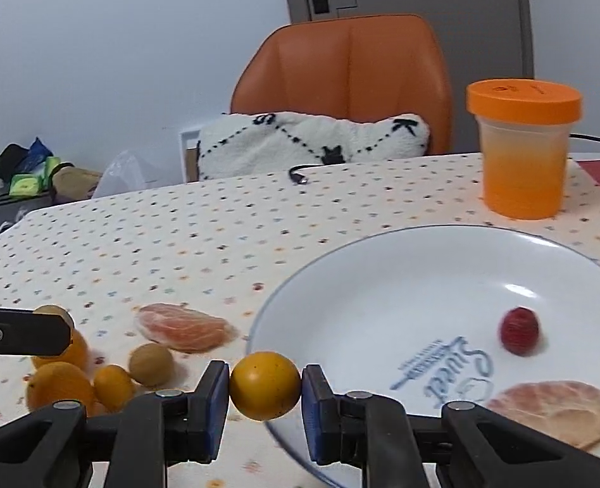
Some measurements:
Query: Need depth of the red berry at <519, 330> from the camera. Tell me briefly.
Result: About 0.229m.
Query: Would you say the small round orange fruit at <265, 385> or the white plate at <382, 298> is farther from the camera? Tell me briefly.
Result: Looks like the white plate.
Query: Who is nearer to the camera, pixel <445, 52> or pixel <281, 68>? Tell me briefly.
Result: Pixel <281, 68>, it seems.
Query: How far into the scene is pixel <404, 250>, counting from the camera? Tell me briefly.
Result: About 0.298m from the camera.
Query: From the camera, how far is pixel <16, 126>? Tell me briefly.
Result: The camera is 1.788m from pixel <16, 126>.
